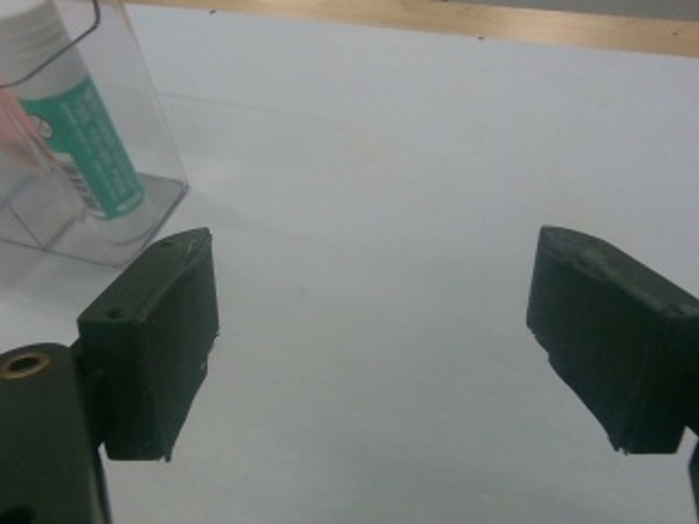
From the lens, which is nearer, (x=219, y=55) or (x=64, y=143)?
(x=64, y=143)

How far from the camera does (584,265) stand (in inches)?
3.35

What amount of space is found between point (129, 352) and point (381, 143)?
0.207 metres

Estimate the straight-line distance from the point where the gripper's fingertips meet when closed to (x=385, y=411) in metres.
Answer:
0.065

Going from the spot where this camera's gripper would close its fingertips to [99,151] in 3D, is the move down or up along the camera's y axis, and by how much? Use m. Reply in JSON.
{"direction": "up", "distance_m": 0.046}

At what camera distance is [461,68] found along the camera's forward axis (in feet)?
0.983

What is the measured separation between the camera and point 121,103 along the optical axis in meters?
0.174

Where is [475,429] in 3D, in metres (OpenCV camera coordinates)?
(0.041, 0.055, 0.156)

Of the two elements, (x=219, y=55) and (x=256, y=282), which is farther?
(x=219, y=55)

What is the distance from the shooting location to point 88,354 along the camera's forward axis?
0.224ft

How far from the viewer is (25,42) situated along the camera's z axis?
0.141 meters

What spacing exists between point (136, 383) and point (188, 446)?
97 mm

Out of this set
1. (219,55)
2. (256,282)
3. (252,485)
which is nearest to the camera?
(252,485)

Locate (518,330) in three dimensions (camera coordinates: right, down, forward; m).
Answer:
(0.063, 0.026, 0.179)

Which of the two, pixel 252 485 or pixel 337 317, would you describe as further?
pixel 337 317

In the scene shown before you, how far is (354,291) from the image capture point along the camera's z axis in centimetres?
19.2

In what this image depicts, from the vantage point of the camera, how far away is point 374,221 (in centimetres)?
21.7

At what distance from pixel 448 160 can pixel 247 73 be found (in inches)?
5.82

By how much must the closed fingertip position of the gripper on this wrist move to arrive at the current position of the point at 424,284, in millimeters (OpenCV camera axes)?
(24, 3, 81)

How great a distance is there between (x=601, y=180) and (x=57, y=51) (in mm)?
232

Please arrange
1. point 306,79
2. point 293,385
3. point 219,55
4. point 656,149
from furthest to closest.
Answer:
point 219,55, point 306,79, point 656,149, point 293,385

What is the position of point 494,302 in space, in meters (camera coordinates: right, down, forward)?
(0.057, 0.016, 0.187)

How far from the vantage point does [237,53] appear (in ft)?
1.049

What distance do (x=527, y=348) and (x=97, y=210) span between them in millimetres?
168

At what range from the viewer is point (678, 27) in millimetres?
369

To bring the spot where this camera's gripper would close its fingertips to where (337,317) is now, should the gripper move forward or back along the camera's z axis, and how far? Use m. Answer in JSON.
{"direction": "forward", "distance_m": 0.072}

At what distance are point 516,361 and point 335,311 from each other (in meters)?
0.069
